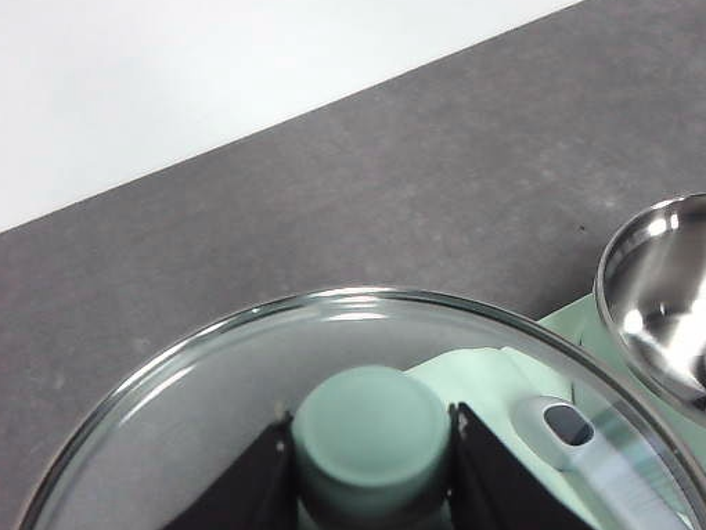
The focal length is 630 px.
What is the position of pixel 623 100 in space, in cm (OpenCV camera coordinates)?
(27.2, -16.5, 62.9)

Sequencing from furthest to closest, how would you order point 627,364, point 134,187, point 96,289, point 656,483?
point 134,187, point 96,289, point 627,364, point 656,483

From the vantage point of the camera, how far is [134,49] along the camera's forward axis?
55.7 cm

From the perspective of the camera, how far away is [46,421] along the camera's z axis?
0.46 metres

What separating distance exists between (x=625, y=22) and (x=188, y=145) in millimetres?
505

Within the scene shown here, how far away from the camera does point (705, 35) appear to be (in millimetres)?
684

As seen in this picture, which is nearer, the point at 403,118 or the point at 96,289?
the point at 96,289

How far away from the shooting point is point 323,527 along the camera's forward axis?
109 millimetres

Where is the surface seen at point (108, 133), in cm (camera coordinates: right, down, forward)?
(-22.6, -12.2, 59.5)

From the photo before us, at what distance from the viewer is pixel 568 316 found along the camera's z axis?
16.00 inches

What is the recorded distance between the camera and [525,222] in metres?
0.54

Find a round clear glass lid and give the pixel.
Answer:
[198,404]

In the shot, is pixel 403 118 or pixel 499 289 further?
pixel 403 118

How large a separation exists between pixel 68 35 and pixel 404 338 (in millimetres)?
468

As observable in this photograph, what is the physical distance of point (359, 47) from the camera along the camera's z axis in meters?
0.66

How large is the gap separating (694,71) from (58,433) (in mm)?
675

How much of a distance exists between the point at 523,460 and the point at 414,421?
16.9 cm

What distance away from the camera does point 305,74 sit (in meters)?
0.65
